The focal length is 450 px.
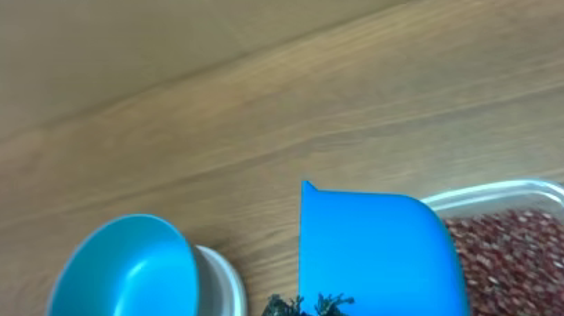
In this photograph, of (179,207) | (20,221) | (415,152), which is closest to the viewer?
(415,152)

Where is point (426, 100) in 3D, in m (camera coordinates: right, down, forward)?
(0.155, -0.062, 0.470)

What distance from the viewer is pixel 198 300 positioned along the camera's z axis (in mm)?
373

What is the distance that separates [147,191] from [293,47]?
265mm

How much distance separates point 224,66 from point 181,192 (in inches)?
7.24

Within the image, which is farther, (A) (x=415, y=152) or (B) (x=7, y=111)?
(B) (x=7, y=111)

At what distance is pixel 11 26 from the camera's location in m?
0.563

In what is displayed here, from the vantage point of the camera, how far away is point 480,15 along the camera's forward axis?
19.02 inches

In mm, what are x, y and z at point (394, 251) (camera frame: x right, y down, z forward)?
(26, 22, 101)

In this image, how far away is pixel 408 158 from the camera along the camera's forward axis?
45.2cm

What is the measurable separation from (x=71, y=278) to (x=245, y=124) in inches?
9.96

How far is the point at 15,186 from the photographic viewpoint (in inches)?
28.10

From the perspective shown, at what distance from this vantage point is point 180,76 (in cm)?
65.1

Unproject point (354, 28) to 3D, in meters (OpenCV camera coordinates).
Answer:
(0.091, -0.161, 0.553)

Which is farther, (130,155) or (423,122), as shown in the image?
(130,155)

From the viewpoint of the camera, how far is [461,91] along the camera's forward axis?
0.456 meters

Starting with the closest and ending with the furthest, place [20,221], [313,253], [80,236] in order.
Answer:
[313,253]
[80,236]
[20,221]

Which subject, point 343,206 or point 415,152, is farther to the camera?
point 415,152

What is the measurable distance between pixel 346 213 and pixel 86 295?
427 millimetres

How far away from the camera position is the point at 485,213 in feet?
1.183

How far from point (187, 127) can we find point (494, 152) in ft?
1.251

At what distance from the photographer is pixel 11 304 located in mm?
611

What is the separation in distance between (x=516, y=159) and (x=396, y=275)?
364mm
